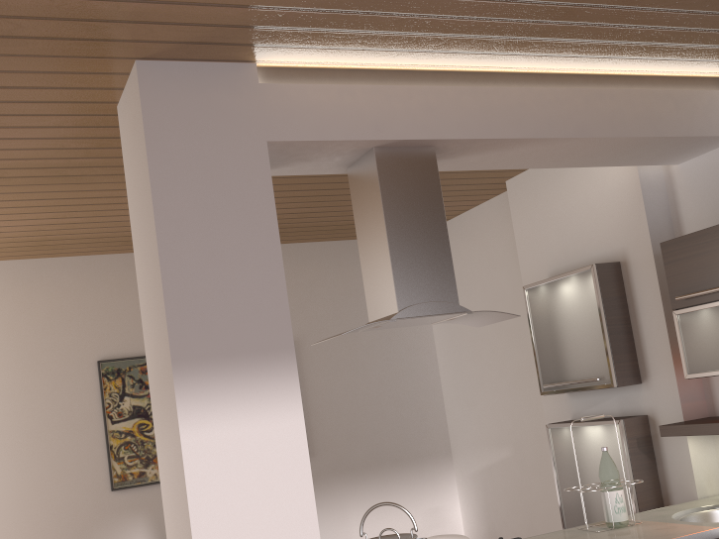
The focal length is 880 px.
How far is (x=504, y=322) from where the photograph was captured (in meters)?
5.53

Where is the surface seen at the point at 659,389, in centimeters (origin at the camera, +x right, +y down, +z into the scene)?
(140, 57, 414)

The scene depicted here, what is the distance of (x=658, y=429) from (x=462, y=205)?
2.04m

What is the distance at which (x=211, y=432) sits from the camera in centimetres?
264

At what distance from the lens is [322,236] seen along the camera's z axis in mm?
5974

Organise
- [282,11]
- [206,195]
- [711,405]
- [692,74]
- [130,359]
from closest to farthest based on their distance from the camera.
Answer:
[282,11] → [206,195] → [692,74] → [711,405] → [130,359]

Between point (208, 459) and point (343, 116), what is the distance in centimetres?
124

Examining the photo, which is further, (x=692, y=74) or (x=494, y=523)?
(x=494, y=523)

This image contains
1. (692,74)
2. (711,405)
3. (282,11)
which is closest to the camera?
(282,11)

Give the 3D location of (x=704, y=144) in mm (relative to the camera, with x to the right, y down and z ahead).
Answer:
(1479, -535, 3843)

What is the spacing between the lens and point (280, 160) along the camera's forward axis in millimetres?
3140

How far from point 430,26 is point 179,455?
157 cm

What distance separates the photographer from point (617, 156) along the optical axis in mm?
3823

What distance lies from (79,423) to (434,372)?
248cm

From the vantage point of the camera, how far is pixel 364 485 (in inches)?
233

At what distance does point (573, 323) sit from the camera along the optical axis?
14.5 feet

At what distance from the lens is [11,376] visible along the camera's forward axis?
5.17 m

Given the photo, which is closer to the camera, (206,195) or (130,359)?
(206,195)

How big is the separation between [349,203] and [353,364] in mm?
1391

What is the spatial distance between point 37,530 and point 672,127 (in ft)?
13.3

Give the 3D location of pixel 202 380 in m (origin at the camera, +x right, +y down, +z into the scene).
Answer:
(-0.48, 0.34, 2.66)

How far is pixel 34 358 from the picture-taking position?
524cm

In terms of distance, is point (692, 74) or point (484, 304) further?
point (484, 304)
